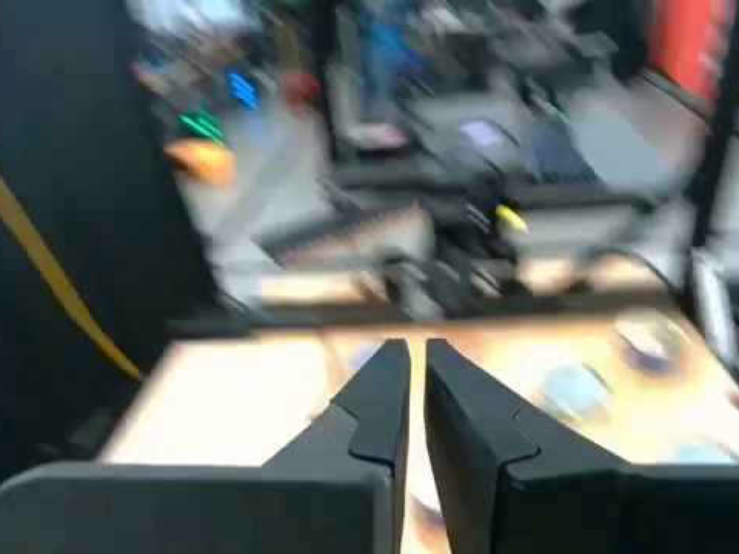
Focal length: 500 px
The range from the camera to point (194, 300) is 2.1 metres.
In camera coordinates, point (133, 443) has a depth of 0.5 metres.
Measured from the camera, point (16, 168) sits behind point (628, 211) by 0.4 metres.
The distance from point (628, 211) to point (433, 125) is 0.5 metres.
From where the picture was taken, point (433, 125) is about 1.3 metres away.
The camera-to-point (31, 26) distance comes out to 1.4 metres.
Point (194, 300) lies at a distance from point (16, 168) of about 0.8 metres.
